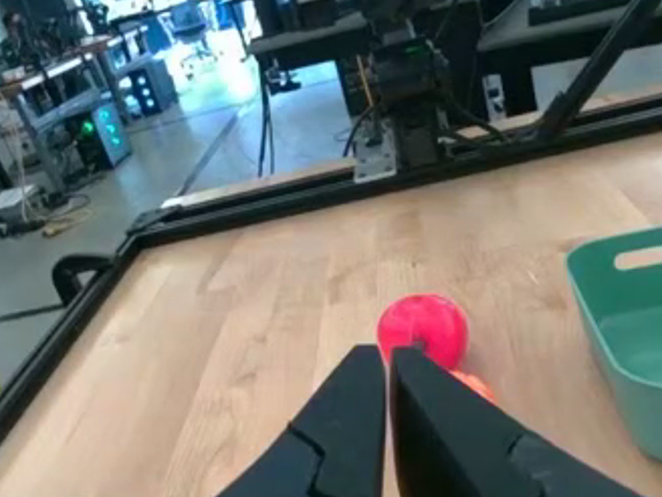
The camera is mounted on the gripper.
**Estimate the camera's range to the spot at (x=491, y=273).**
Estimated at 54.7 cm.

**Is it the spot at (x=192, y=340) or the spot at (x=523, y=17) that's farther from the camera?**
Looks like the spot at (x=523, y=17).

**Please determine how far apart the spot at (x=491, y=273) and the spot at (x=186, y=13) are.**
The distance is about 494.5 cm.

**How far away from the viewer does the spot at (x=461, y=273) sit?**
Approximately 56.0 cm.

**What's the straight distance from the spot at (x=523, y=17) over to the spot at (x=192, y=340)?**
approx 86.2 cm

**Tell me the distance between the camera and the spot at (x=481, y=219).**
I'd say 64.4 cm.

**what depth is the spot at (x=186, y=13) at**
Depth: 498.6 cm.

